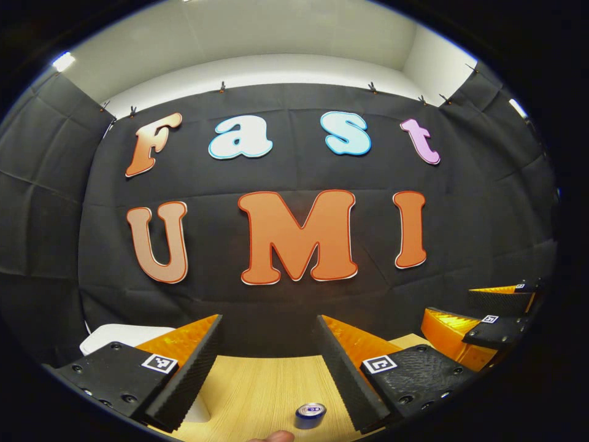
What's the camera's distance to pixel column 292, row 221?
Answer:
0.622 metres
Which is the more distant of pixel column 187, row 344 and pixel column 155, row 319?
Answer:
pixel column 155, row 319
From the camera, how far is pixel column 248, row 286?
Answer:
0.599 metres
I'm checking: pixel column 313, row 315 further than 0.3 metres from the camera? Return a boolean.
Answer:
true
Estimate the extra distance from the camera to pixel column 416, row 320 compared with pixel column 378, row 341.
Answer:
0.457 metres
